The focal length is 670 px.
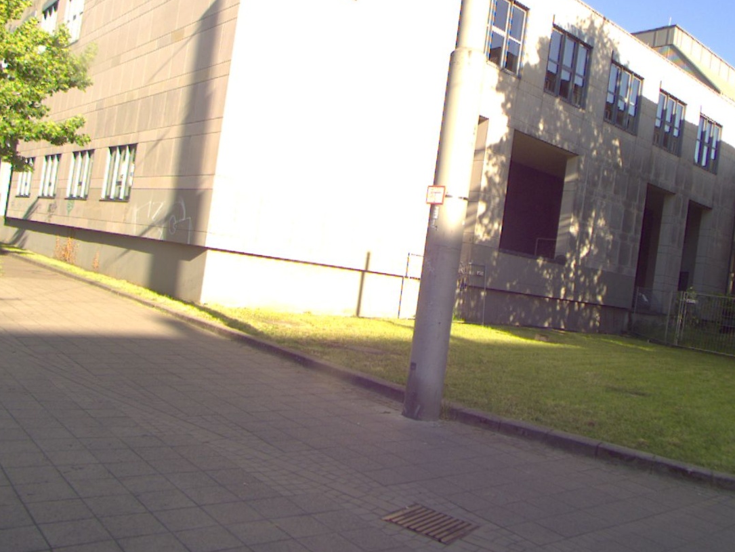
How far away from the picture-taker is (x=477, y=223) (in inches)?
839

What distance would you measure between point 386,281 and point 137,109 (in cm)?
889

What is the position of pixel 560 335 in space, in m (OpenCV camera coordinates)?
(6.58, 1.94, 22.68)

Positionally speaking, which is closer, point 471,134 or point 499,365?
point 471,134

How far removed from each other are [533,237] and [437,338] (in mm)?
24094

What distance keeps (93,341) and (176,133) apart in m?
9.09

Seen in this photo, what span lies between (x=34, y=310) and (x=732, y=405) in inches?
471

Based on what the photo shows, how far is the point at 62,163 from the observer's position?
83.4 ft

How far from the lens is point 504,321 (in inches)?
900

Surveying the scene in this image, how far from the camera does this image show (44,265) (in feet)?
72.1

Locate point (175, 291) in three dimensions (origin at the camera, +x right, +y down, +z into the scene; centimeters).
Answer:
(-483, 36, 1696)

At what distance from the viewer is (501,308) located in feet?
74.6

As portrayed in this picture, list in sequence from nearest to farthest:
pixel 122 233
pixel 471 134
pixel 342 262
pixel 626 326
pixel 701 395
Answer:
pixel 471 134
pixel 701 395
pixel 342 262
pixel 122 233
pixel 626 326

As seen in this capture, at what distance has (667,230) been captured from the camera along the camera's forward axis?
97.6ft

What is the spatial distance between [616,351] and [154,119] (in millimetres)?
14209

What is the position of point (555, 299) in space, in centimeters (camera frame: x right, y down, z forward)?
(693, 81, 2441)

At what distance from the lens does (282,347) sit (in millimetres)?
11019

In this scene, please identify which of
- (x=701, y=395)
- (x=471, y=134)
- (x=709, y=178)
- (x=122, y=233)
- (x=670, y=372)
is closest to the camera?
(x=471, y=134)

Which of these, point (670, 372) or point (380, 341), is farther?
point (670, 372)

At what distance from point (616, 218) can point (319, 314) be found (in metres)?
14.6

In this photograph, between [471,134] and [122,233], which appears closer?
[471,134]

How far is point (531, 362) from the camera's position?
42.4 ft

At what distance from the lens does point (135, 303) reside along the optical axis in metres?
14.9
